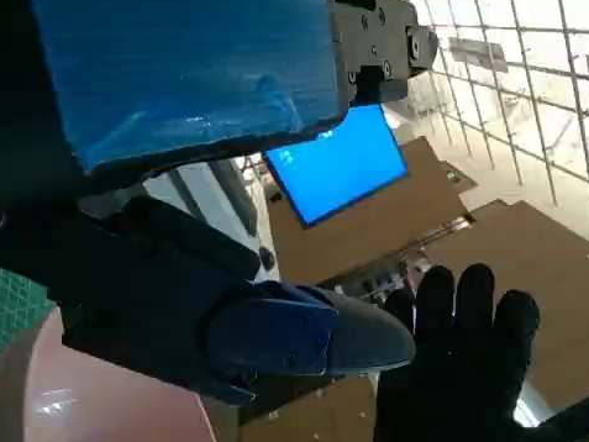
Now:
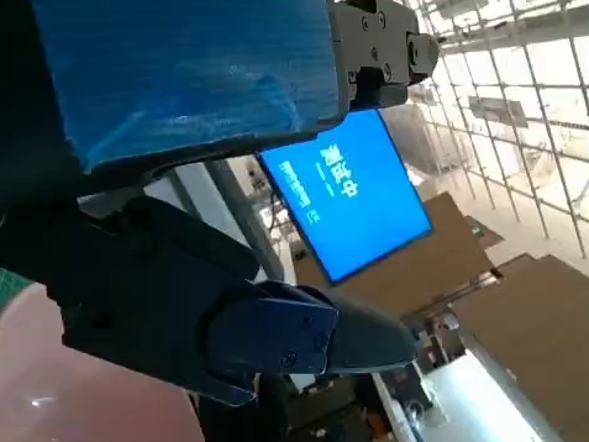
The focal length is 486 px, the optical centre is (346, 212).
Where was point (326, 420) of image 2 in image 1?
hidden
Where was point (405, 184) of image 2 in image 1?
[383, 128]
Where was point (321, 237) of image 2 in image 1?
[295, 180]
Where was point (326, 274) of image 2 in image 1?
[300, 217]
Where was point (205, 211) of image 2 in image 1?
hidden
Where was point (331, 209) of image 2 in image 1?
[307, 152]
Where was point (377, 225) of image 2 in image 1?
[352, 168]
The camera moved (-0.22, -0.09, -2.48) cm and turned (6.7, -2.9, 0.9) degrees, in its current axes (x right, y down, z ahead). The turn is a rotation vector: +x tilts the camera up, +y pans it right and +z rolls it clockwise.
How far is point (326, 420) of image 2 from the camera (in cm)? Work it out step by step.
Same point in image 1: hidden, so can't triangulate
Depth by eye ≈ 300.6 cm
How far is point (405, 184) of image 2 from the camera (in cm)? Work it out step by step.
Same point in image 1: (383, 128)
Lens distortion: small
Corrected for the turn = (383, 128) rotated by (-6.7, 2.9, -0.9) degrees = (406, 185)
Disparity in x = 406 - 405 = 1 px, too small to triangulate
Depth by eye ≈ 140.9 cm
